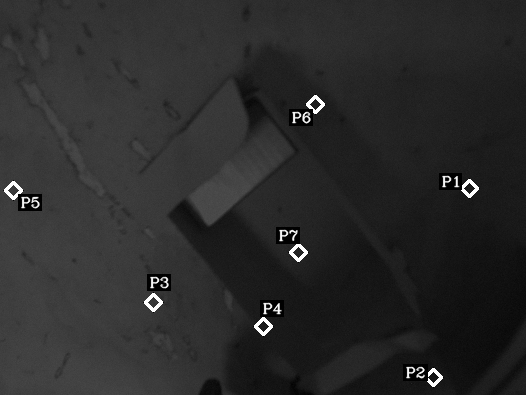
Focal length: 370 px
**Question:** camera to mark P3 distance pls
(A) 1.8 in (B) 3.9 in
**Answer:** B

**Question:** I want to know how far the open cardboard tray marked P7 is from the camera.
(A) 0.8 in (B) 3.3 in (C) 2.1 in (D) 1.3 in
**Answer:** B

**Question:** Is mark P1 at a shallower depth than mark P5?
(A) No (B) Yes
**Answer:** B

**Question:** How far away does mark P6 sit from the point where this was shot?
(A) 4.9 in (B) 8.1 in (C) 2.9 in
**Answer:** C

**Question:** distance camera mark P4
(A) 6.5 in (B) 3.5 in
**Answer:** B

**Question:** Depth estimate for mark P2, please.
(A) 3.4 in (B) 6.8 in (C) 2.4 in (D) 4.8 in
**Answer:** A

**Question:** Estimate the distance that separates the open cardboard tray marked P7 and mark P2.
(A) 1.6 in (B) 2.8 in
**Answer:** A

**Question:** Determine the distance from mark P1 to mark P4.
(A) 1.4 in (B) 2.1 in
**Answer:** B

